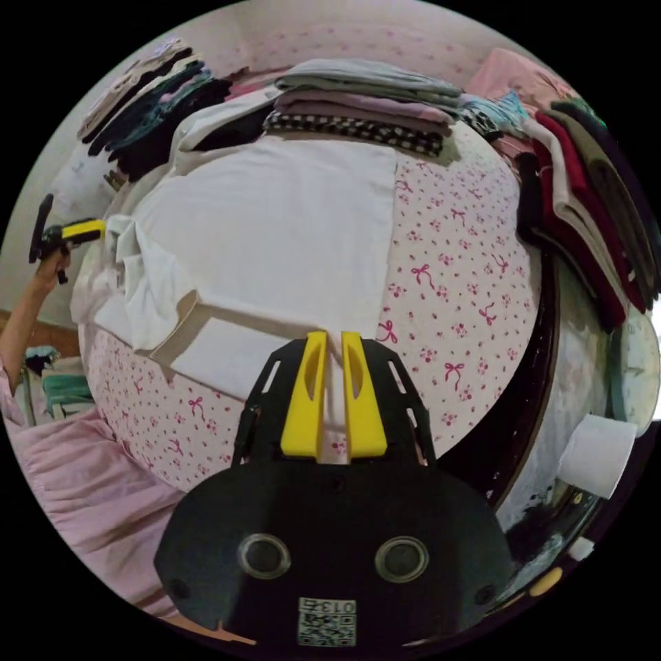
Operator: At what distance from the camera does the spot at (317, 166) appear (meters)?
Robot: Around 0.282 m.
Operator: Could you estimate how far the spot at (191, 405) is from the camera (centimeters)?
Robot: The spot at (191, 405) sits about 23.1 cm away.
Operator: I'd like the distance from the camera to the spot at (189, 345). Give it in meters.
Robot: The camera is 0.243 m from the spot at (189, 345).
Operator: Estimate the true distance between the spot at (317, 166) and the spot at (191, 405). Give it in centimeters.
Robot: Looks like 46.2 cm.
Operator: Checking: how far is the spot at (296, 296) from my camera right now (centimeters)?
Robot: Around 24.5 cm.
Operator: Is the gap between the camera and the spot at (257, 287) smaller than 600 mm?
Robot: yep
